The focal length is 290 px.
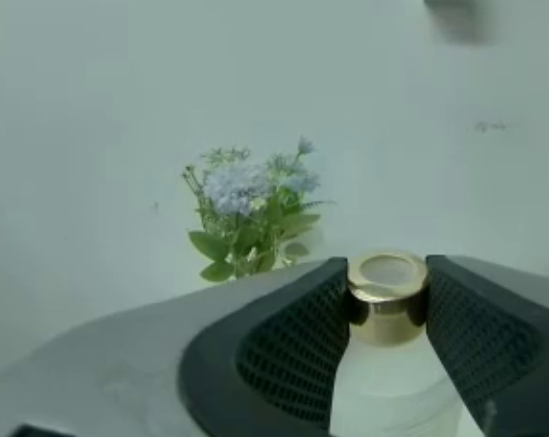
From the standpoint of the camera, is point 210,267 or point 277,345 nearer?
point 277,345

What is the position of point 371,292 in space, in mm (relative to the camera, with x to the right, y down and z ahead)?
(34, 29, 109)

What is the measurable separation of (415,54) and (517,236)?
37.4cm

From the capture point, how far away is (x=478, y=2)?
298mm

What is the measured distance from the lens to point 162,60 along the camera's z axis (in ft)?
1.44

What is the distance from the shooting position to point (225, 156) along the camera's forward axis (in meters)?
0.35

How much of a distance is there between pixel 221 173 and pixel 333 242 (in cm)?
24.2

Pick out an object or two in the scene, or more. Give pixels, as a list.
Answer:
- shiny gold ring cap (388, 292)

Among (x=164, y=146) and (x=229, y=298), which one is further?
(x=164, y=146)

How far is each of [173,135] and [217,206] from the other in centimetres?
24.8

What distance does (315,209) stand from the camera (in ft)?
1.51

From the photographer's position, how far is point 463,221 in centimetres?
41.9

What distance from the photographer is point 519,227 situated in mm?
402

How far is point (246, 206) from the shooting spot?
284 mm

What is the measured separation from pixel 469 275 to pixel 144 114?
512 mm

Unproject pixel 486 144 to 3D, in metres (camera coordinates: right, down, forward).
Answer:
(0.336, -0.102, 0.373)

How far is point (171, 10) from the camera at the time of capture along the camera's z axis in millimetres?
412

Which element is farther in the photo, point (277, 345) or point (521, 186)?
point (521, 186)
